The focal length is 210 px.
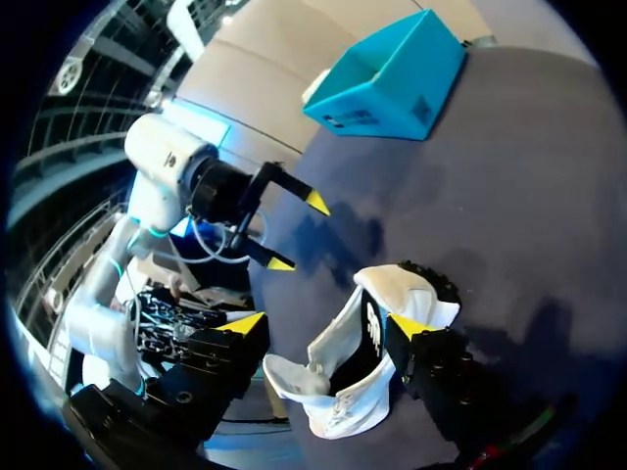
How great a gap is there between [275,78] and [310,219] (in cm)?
167.7

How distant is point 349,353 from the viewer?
0.721ft

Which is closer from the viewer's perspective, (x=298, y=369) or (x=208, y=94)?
(x=298, y=369)

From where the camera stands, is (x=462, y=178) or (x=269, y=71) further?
(x=269, y=71)

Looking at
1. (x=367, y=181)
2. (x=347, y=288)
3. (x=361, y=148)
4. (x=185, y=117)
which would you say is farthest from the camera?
(x=185, y=117)

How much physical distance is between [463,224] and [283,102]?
190.2cm

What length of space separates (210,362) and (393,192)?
0.341 meters

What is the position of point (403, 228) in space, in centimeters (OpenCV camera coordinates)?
(11.3, -1.8, 29.4)

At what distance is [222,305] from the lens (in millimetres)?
2439

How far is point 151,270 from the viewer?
197.8 centimetres

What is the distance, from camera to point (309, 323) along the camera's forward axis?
0.407 m

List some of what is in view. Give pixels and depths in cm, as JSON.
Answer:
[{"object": "shoe", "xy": [333, 355], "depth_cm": 21.2}]

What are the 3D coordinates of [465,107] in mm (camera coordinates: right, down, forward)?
(236, -228, 237)

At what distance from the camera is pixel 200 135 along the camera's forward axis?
128.8cm

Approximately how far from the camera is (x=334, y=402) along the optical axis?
0.478 ft

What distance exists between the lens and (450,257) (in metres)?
0.221

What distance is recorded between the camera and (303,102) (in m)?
1.600

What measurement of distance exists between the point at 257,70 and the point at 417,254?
77.86 inches
